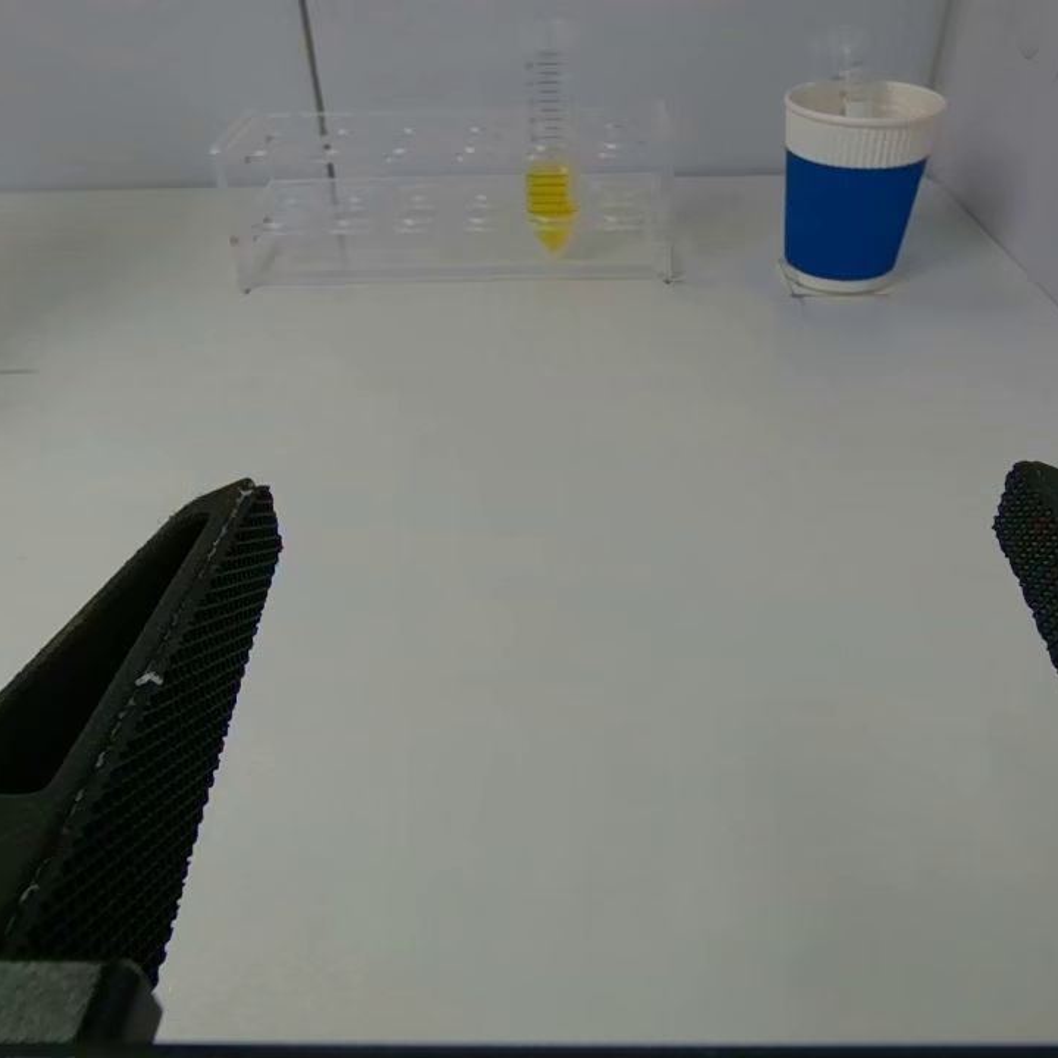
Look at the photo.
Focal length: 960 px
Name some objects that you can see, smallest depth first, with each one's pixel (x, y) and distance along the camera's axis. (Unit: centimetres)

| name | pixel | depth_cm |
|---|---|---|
| blue paper cup | [857, 155] | 45.1 |
| clear test tube rack | [437, 194] | 54.3 |

